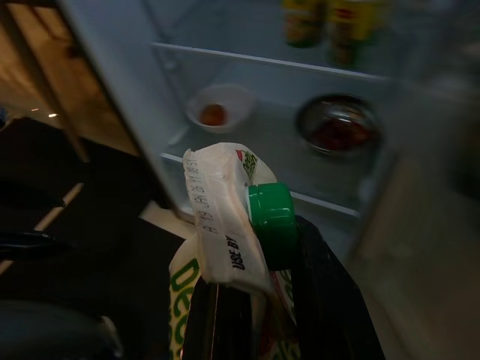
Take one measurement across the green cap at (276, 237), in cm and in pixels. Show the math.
Actual size: about 2.5 cm
Edge pixels: (266, 183), (282, 269)
Size in the image = sqrt((282 - 266)^2 + (269 - 183)^2) = 87 px
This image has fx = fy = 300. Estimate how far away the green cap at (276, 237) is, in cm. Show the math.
Distance = focal length * actual size / size in the image = 300 * 2.5 / 87 = 8.6 cm
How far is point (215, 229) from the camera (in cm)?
7.3
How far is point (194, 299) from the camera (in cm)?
6.9
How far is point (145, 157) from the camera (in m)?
0.684
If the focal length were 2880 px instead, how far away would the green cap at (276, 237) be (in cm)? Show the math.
Distance = focal length * actual size / size in the image = 2880 * 2.5 / 87 = 82.8 cm
